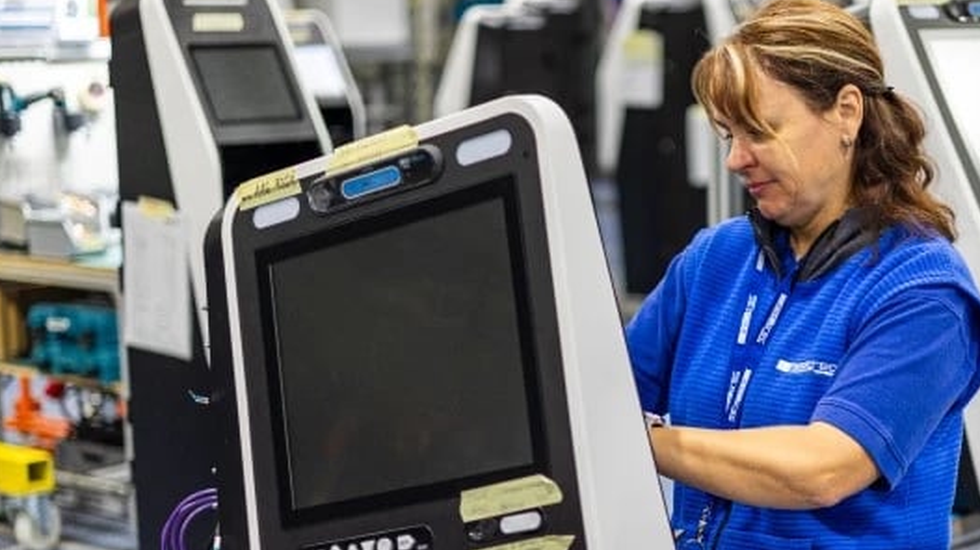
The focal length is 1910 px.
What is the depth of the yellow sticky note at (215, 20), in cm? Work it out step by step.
Edge pixels: (191, 22), (244, 22)
Real size ~ 11.4 cm
Size in the image = 244 - 191 = 53 px
Depth = focal length * real size / size in the image = 1910 * 11.4 / 53 = 410.8 cm
